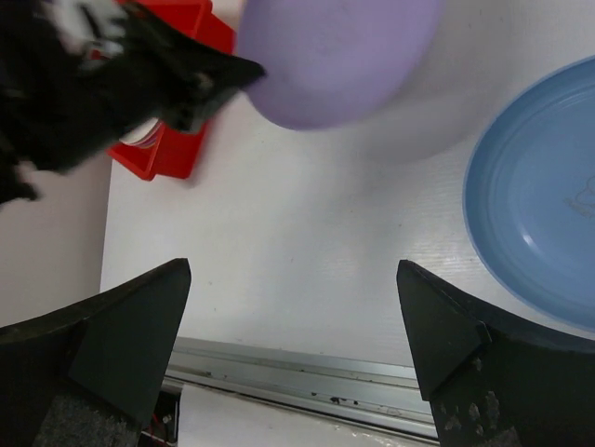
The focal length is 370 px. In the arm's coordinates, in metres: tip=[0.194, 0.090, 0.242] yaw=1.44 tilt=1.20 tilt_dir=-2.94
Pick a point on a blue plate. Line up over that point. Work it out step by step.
Blue plate: at (530, 182)
Spot straight below the gripper: (467, 283)
Offset right in the image ~ 0.058 m
Offset up in the image ~ 0.079 m
Image right, in the arm's axes = (cos(yaw), sin(yaw)) = (cos(1.44), sin(1.44)) = (0.130, 0.991)
Image up, in the arm's axes = (-sin(yaw), cos(yaw)) = (-0.991, 0.130)
Move = offset right * image right + offset up * image up = 0.058 * (0.130, 0.991) + 0.079 * (-0.991, 0.130) = (-0.071, 0.068) m
Goal = tip + move = (0.194, 0.090) + (-0.071, 0.068) = (0.123, 0.158) m
Distance to move = sqrt((-0.071)**2 + 0.068**2) = 0.098 m
Lined up before the move (within 0.02 m)? 0.098 >= 0.02, so no
